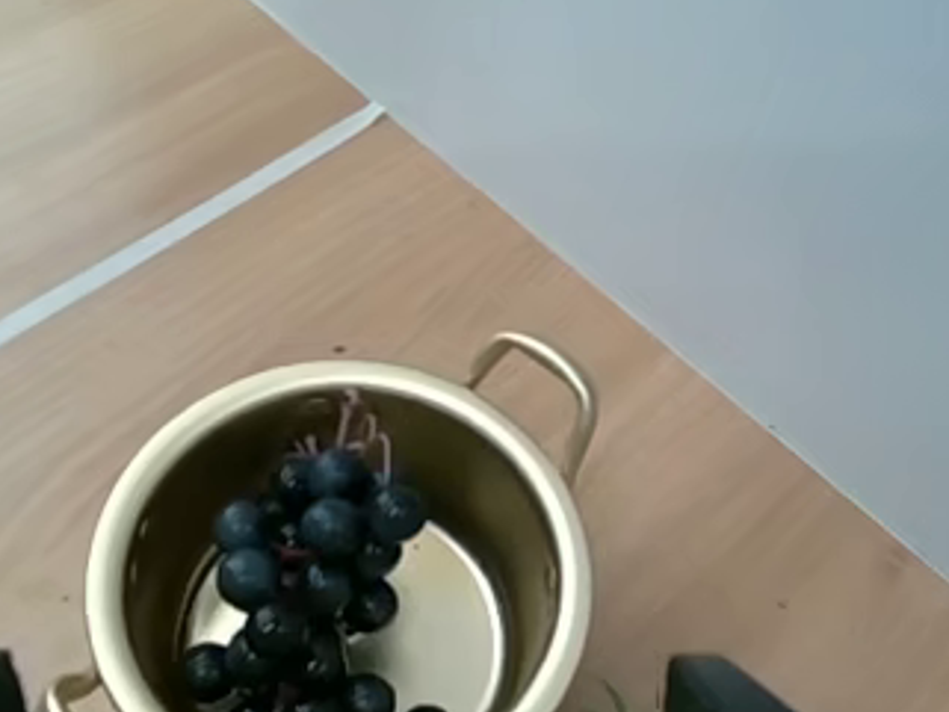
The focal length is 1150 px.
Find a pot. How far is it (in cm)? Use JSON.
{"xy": [492, 583], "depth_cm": 44.7}
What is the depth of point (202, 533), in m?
0.422
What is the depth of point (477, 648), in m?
0.434
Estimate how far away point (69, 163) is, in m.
0.566
